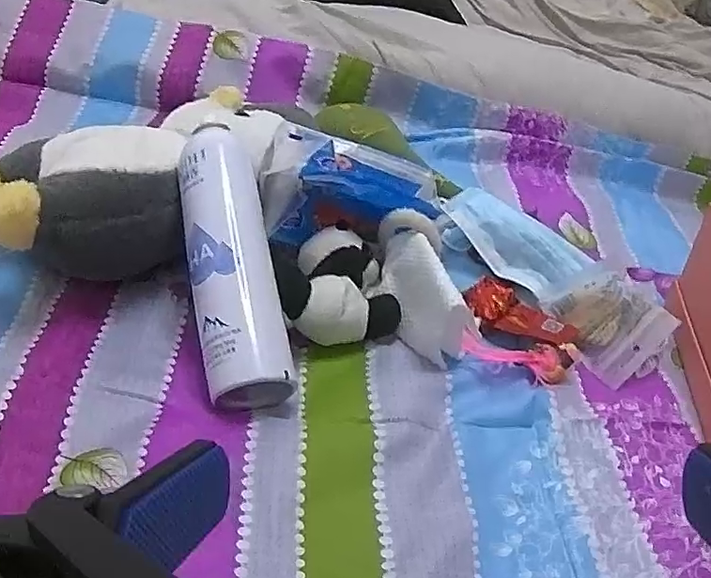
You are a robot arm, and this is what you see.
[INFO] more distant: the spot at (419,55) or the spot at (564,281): the spot at (419,55)
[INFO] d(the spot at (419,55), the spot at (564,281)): 40.7cm
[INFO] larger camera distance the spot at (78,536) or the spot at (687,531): the spot at (687,531)
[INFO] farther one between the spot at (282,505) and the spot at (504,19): the spot at (504,19)
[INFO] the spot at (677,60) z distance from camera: 111.5cm
